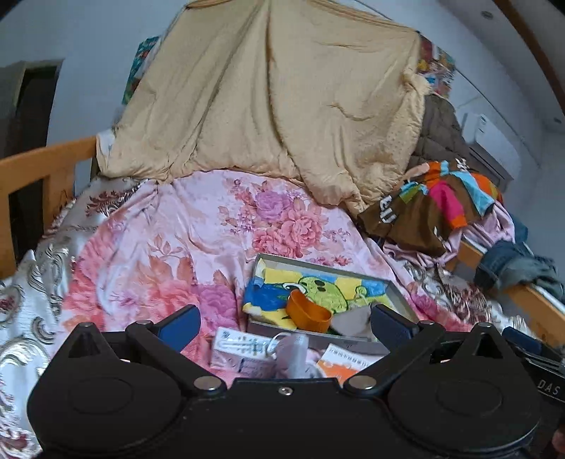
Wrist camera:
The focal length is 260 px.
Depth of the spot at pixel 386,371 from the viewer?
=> 6.3 centimeters or so.
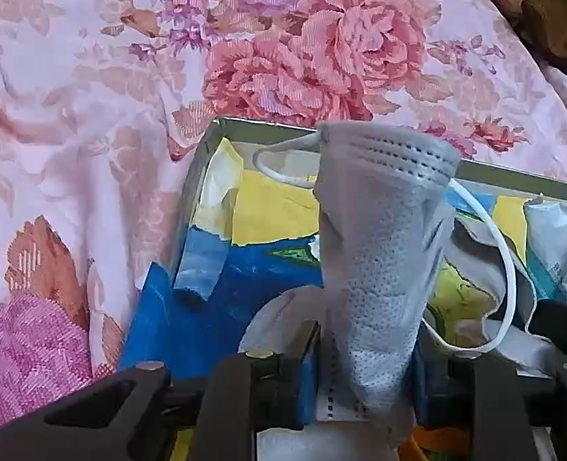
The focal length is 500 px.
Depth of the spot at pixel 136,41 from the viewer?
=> 36.4 centimeters or so.
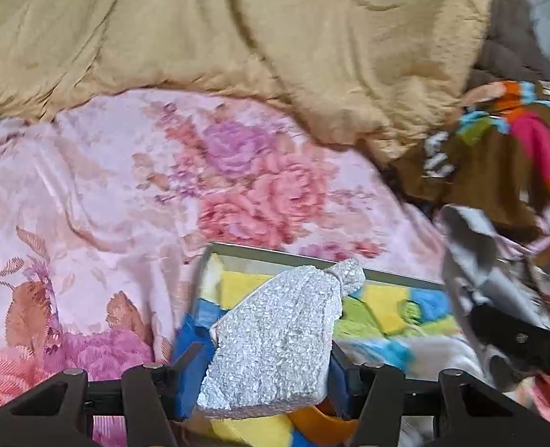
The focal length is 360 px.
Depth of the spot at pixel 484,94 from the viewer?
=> 66.3 centimeters or so.
